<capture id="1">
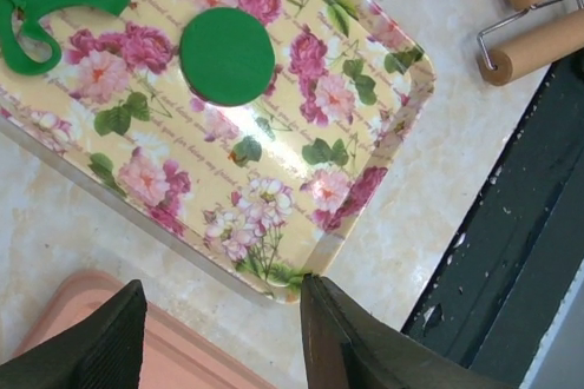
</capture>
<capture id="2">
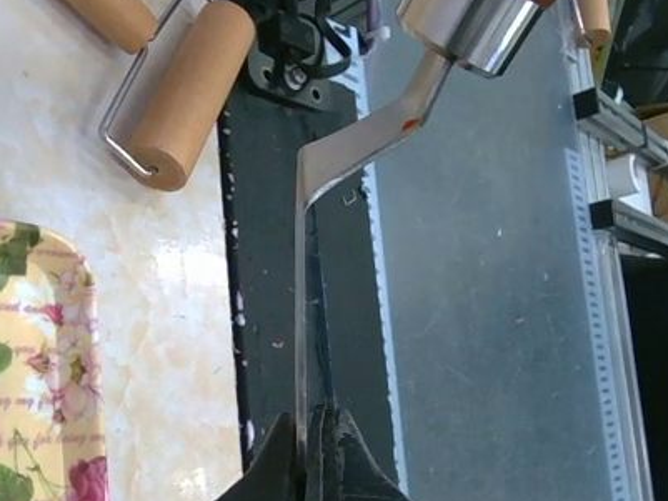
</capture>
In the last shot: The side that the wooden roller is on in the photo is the left.
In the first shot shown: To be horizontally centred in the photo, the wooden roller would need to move left.
